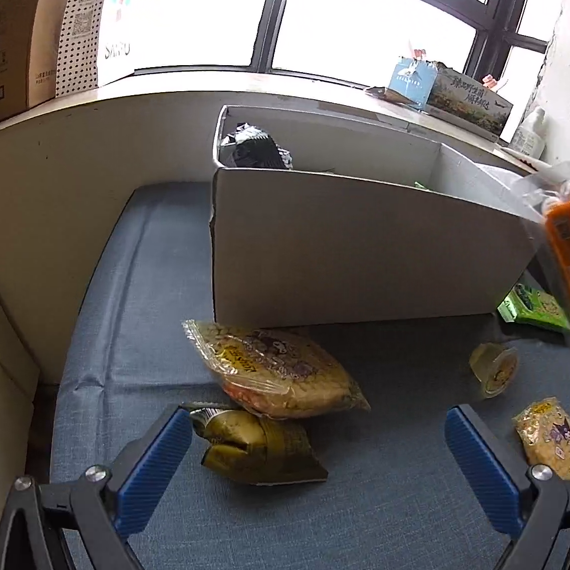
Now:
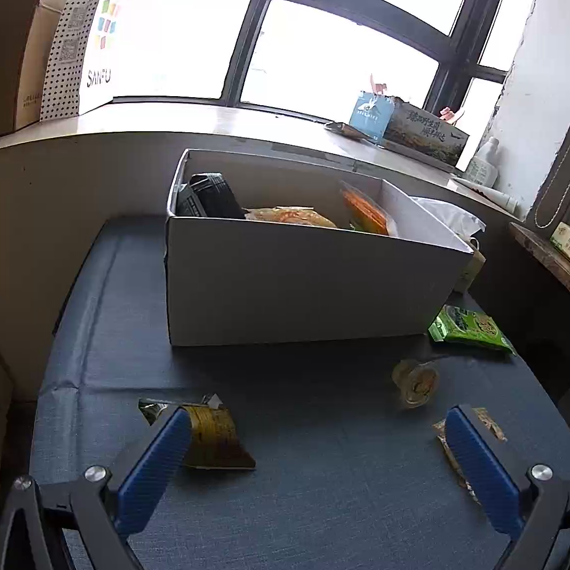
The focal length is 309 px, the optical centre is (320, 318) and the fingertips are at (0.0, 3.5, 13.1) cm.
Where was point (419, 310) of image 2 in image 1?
[490, 285]
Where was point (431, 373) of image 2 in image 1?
[512, 359]
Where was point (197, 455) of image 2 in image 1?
[260, 470]
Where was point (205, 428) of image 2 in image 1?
[271, 440]
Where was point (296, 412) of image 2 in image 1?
[371, 408]
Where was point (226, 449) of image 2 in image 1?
[295, 460]
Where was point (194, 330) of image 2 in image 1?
[244, 308]
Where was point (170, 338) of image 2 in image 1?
[215, 318]
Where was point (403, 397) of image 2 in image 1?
[482, 387]
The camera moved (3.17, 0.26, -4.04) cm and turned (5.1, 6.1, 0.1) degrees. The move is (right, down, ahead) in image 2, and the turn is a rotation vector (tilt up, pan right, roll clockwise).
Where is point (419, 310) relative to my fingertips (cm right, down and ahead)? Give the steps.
Same point in image 1: (490, 285)
Lens distortion: too large to triangulate
Estimated depth: about 32.6 cm
Right of the camera: about 10.9 cm
Down from the camera: about -0.8 cm
Offset = (right, down, depth) - fingertips = (10.9, -0.8, 32.6) - (0.0, 3.5, 13.1) = (10.9, -4.3, 19.5) cm
Would closing now pinch that exact spot? no
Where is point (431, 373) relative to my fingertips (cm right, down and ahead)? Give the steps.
Same point in image 1: (512, 359)
Lens distortion: too large to triangulate
Estimated depth: about 26.2 cm
Right of the camera: about 9.9 cm
Down from the camera: about 5.0 cm
Offset = (right, down, depth) - fingertips = (9.9, 5.0, 26.2) - (0.0, 3.5, 13.1) = (9.9, 1.5, 13.1) cm
Would closing now pinch that exact spot? no
